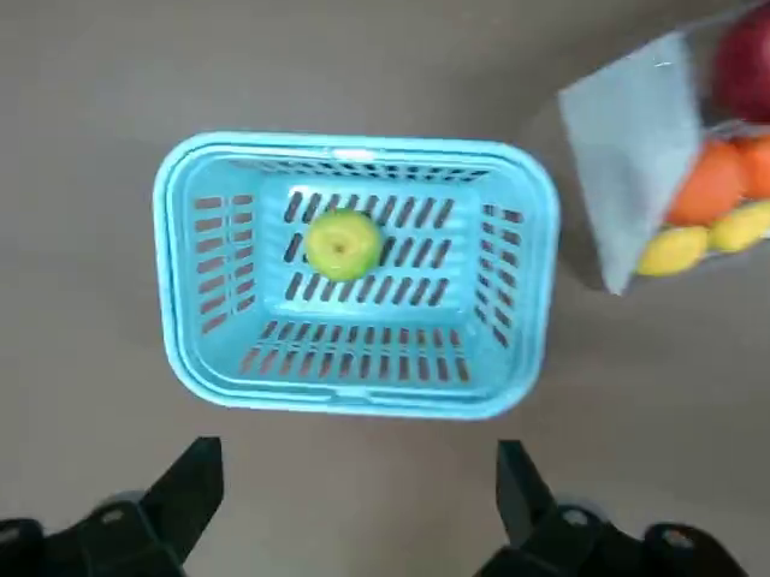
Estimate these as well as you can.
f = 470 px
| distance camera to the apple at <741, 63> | 28cm |
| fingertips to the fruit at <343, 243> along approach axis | 34cm |
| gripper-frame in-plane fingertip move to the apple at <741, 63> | 22cm right, 18cm up |
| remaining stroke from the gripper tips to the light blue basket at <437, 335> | 38cm |
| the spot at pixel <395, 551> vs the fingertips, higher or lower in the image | Lower |
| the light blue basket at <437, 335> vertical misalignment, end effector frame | 4cm down |
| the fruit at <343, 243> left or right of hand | Left |
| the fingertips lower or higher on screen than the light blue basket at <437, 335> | Lower |
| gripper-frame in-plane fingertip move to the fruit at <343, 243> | 4cm left, 6cm up |
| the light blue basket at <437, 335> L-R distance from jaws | 6cm right |
